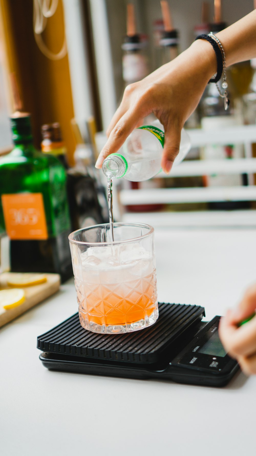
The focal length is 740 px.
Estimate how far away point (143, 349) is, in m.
0.60
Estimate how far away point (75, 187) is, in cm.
88.2
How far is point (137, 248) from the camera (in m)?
0.64
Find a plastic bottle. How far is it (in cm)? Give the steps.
Position in the image: (142, 154)
Edge pixels: (104, 172), (187, 134)
Apparent span = √((187 − 104)² + (172 − 134)²) = 91 px
True span ≈ 9.6 cm
Depth = focal length × true span ÷ apparent span = 740 × 9.6 ÷ 91 = 78.1 cm
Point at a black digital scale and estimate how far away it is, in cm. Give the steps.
Position in the image: (144, 349)
Edge pixels: (37, 346), (237, 363)
Apparent span = √((237 − 37)² + (363 − 346)²) = 201 px
True span ≈ 16.7 cm
Depth = focal length × true span ÷ apparent span = 740 × 16.7 ÷ 201 = 61.5 cm
